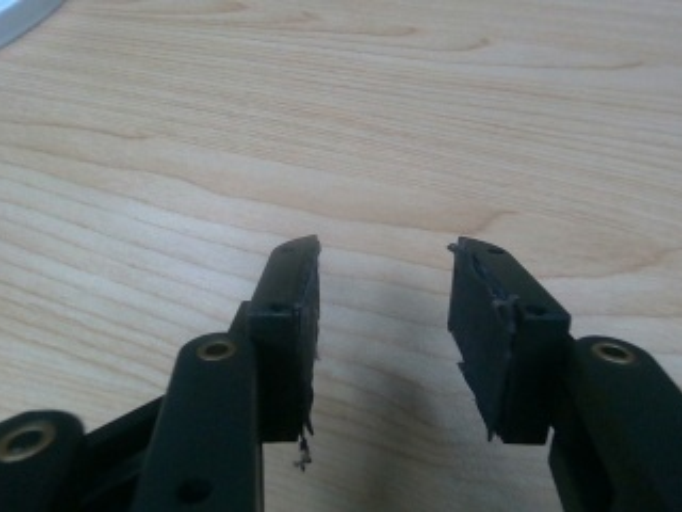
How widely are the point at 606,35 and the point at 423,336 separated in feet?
0.575

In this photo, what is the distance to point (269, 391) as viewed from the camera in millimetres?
77

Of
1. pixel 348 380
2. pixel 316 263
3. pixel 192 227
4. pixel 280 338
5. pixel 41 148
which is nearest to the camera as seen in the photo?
pixel 280 338

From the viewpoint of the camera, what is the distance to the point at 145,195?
0.531ft

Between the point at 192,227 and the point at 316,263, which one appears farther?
the point at 192,227

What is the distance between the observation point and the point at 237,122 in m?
0.181

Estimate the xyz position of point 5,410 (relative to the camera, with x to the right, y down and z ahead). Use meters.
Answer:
(-0.089, 0.041, 0.122)

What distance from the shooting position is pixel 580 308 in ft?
0.450

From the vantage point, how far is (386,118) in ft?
0.596

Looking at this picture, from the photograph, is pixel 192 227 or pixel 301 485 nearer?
pixel 301 485

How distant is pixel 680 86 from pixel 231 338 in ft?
0.702

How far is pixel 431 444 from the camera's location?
0.383 ft

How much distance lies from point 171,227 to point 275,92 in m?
0.074

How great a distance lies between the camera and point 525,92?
0.620 ft

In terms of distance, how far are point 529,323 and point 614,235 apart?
0.334 feet

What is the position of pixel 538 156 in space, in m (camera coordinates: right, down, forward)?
(0.073, -0.036, 0.170)

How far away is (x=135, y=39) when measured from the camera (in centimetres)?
21.3

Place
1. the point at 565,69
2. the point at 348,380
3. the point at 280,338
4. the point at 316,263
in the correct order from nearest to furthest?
the point at 280,338, the point at 316,263, the point at 348,380, the point at 565,69

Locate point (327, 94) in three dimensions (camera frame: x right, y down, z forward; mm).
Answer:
(-6, -66, 190)

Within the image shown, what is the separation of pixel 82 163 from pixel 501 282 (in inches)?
6.21

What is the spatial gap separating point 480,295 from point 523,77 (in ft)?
0.478

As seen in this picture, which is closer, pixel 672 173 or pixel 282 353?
pixel 282 353

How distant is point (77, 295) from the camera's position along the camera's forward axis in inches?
5.54
